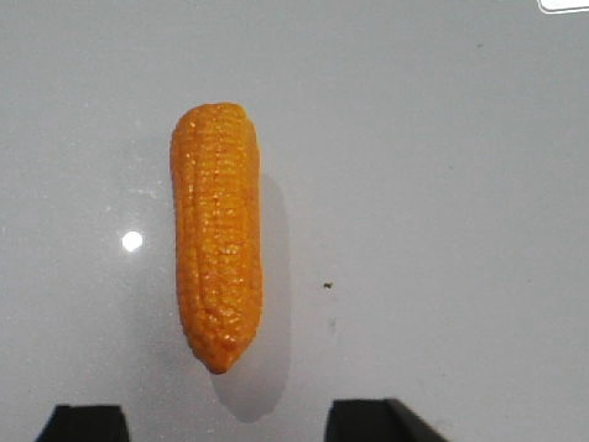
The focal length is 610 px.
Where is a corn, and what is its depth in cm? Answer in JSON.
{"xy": [214, 155], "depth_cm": 28.6}
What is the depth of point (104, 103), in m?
0.37
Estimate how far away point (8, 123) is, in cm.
37.2
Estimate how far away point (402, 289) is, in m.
0.29
